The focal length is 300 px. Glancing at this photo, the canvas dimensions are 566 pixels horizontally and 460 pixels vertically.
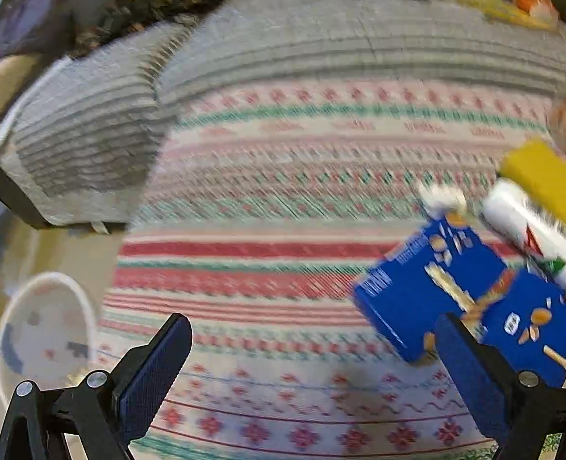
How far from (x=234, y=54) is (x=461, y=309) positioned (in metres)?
0.378

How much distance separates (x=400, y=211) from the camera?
0.217 meters

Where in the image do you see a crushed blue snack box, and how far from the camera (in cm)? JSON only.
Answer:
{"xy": [455, 301], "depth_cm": 15.0}

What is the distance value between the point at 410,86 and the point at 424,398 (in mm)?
309

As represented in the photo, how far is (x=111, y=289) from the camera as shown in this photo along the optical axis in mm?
228

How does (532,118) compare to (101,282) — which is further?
(101,282)

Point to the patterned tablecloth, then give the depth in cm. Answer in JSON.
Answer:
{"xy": [290, 217], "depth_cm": 23.0}

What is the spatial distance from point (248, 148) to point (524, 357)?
0.926 ft

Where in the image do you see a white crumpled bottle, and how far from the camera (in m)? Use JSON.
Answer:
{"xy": [538, 237], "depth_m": 0.151}

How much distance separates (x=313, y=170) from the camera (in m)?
0.253

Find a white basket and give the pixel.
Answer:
(45, 335)

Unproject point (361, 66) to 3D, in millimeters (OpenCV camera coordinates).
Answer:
(91, -198, 316)

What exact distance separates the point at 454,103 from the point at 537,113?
0.427 feet

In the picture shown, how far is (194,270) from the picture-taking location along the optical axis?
0.715 ft

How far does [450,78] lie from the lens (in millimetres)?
295

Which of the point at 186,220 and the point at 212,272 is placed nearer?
the point at 212,272

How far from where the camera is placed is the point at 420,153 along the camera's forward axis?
24.6 cm

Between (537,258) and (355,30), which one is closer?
(537,258)

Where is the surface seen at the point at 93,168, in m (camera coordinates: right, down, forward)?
(-0.364, -0.116, 0.480)

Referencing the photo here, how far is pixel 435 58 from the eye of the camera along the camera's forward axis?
0.959 feet

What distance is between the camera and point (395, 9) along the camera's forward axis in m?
0.329

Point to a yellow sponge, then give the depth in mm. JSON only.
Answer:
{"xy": [549, 181], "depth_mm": 170}
